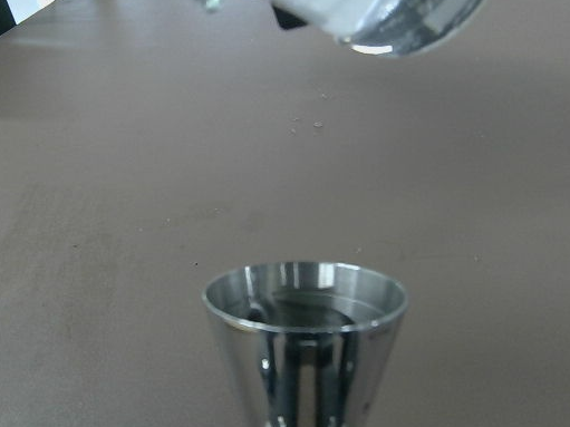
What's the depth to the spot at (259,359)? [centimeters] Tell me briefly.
Around 10.3 cm.

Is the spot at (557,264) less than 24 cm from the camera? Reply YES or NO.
NO

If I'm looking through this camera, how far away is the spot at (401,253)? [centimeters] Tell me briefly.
Estimated at 34.2 cm.

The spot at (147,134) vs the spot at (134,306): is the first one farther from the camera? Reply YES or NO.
YES

